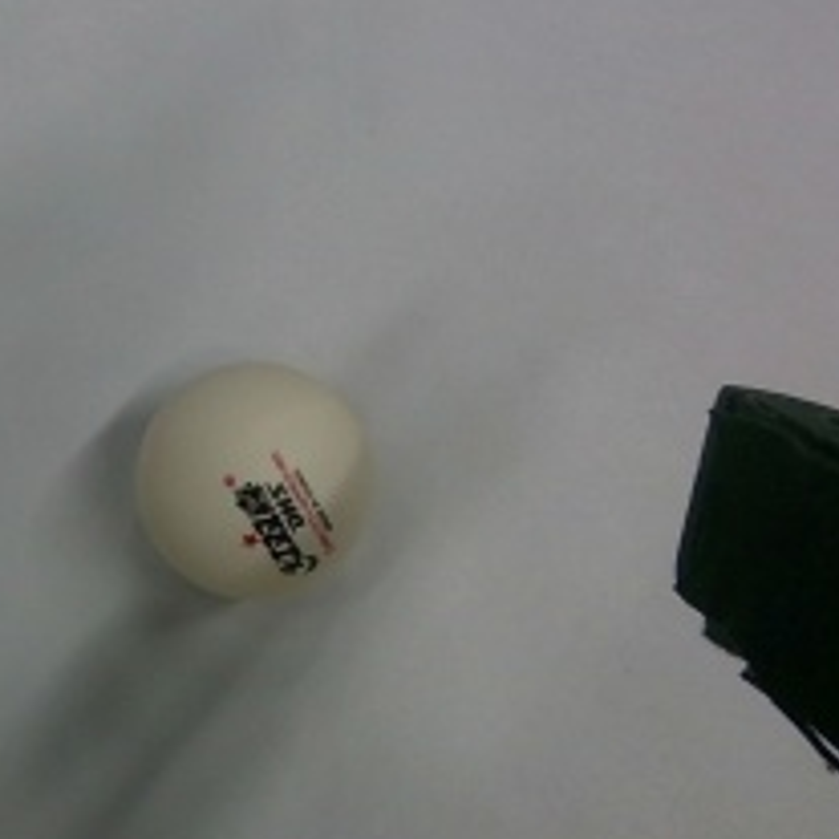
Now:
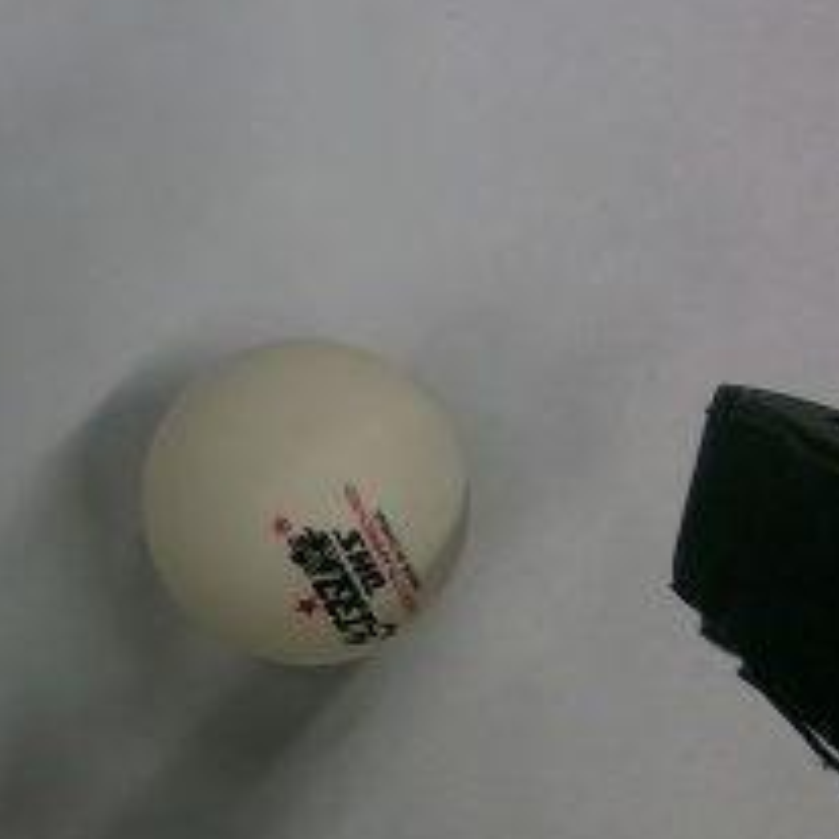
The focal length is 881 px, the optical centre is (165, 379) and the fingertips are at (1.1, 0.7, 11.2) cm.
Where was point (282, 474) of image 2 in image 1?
[228, 446]
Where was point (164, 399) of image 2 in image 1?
[150, 411]
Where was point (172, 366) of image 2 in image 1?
[159, 391]
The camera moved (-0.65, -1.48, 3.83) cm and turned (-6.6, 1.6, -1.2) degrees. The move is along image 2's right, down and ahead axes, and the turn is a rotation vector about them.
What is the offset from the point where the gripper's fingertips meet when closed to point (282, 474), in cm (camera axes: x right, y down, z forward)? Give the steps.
In image 1: (228, 446)
Lens distortion: small
Without the rotation = (228, 446) rotated by (6.6, -1.6, 1.2) degrees = (203, 345)
Disparity in y = 345 - 474 = -129 px
Pixels from centre = 345 - 379 = -34 px
Depth = (focal length · move down - pixels from centre · move ahead) / disparity = (881 · (-1.48) - (-34) · 3.83) / (-129) = (-1303.88 - (-130.22)) / (-129) = -1173.66 / (-129) = 9.1 cm
Right of the camera = (x - centre x) · depth / focal length = (282 - 165) · 9.1 / 881 = 1.2 cm
Down from the camera = (y - centre y) · depth / focal length = (474 - 379) · 9.1 / 881 = 1.0 cm
Offset = (right, down, depth) - fingertips = (1.2, 1.0, 9.1) - (1.1, 0.7, 11.2) = (0.1, 0.3, -2.1) cm
Between the fingers? yes
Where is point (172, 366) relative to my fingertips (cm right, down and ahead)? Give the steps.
In image 1: (159, 391)
Lens distortion: small
Without the rotation = (159, 391) rotated by (6.6, -1.6, 1.2) degrees = (135, 289)
Disparity in y = 289 - 366 = -77 px
Pixels from centre = 289 - 379 = -90 px
Depth = (focal length · move down - pixels from centre · move ahead) / disparity = (881 · (-1.48) - (-90) · 3.83) / (-77) = (-1303.88 - (-344.7)) / (-77) = -959.18 / (-77) = 12.5 cm
Right of the camera = (x - centre x) · depth / focal length = (172 - 165) · 12.5 / 881 = 0.1 cm
Down from the camera = (y - centre y) · depth / focal length = (366 - 379) · 12.5 / 881 = -0.2 cm
Offset = (right, down, depth) - fingertips = (0.1, -0.2, 12.5) - (1.1, 0.7, 11.2) = (-1.0, -0.9, 1.3) cm
Between the fingers? maybe
